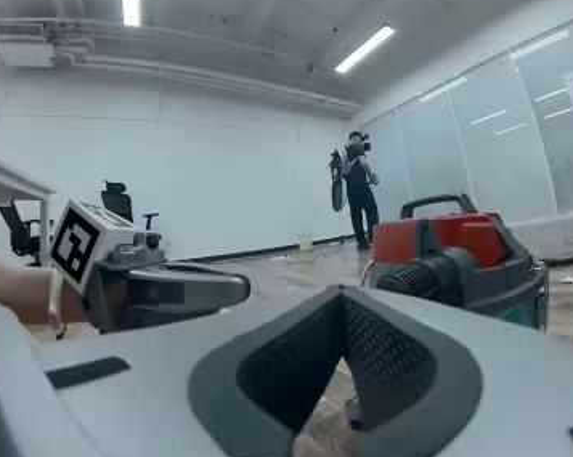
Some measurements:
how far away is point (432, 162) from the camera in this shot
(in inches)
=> 135.4in.
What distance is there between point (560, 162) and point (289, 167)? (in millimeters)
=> 4293mm.
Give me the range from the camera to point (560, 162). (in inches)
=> 67.1in.
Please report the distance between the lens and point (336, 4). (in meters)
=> 2.828m.
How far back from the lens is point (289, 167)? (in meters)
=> 4.484m.
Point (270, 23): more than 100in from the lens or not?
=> Yes.
